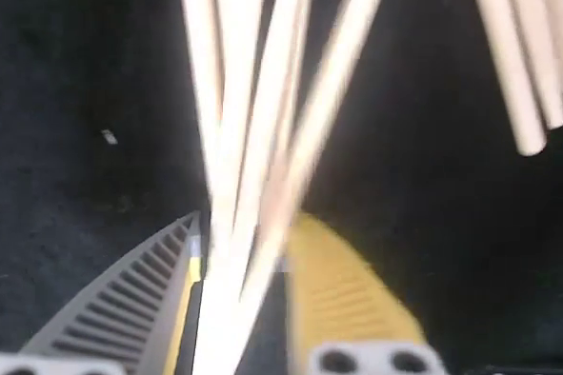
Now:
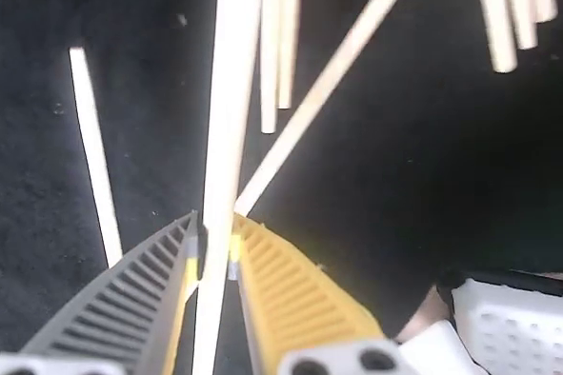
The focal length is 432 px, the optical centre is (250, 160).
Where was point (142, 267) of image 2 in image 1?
on the gripper
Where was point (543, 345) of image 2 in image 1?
out of view
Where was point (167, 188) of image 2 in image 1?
hidden
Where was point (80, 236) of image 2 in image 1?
hidden
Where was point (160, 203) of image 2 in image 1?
hidden
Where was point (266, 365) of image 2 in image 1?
on the gripper
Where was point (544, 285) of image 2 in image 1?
out of view
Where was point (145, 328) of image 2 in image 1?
on the gripper
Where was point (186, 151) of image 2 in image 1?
hidden
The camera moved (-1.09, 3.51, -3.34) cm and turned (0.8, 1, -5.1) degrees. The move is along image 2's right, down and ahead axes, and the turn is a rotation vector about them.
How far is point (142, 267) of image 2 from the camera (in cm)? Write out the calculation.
Same point in image 1: it moves with the camera, so can't triangulate
Estimated depth ≈ 10.1 cm
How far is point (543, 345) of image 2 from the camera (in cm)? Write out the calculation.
Same point in image 1: out of view, so can't triangulate
Estimated depth ≈ 17.9 cm
